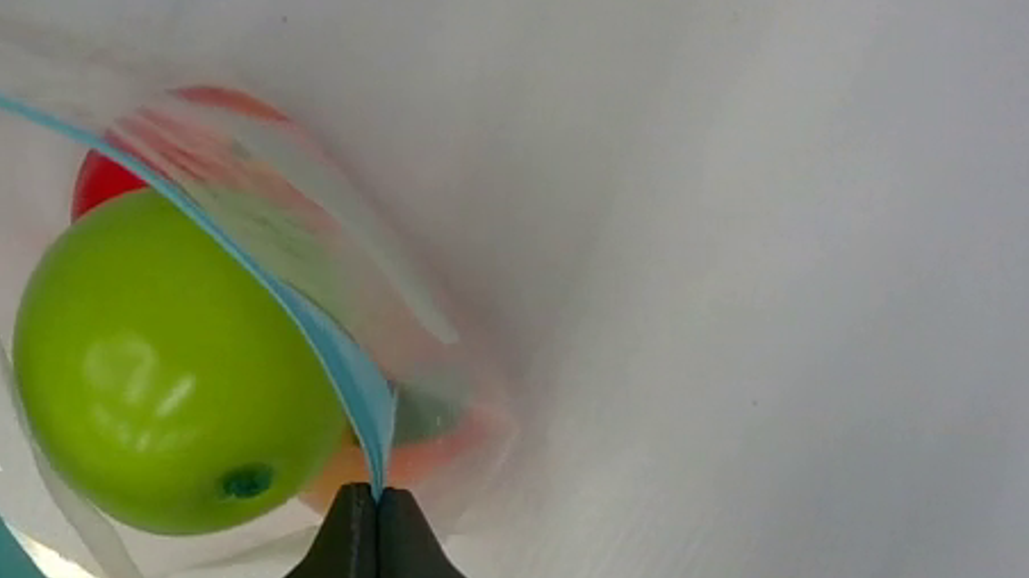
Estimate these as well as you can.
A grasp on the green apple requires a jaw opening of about 73 mm.
